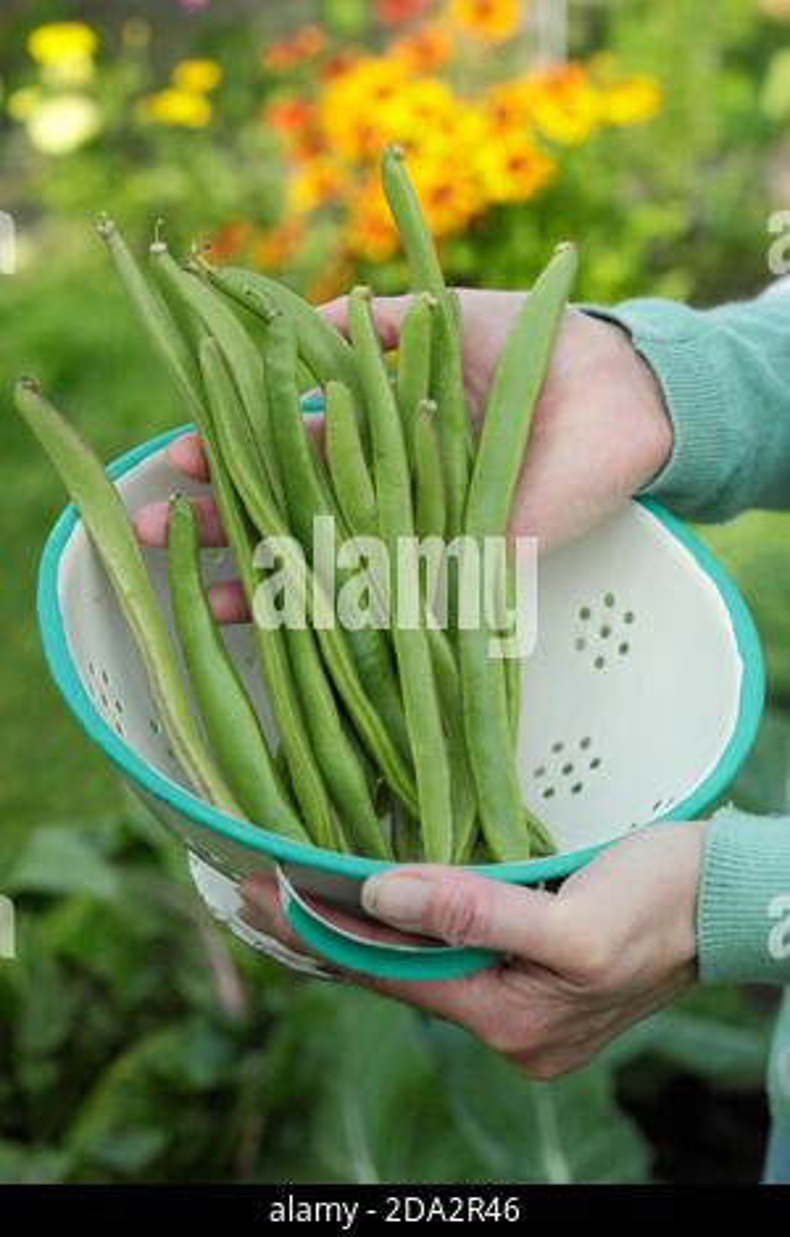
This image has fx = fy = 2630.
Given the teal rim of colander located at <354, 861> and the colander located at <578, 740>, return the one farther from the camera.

The colander

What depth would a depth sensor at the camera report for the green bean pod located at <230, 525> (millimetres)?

868 millimetres

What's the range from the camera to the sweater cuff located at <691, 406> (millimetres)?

908 millimetres

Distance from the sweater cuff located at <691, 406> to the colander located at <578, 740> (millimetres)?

128 millimetres

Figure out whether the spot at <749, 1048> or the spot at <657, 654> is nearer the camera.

The spot at <657, 654>

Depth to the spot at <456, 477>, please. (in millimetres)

895 millimetres

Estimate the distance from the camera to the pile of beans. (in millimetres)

874 millimetres

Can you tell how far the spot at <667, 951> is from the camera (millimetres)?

827 millimetres

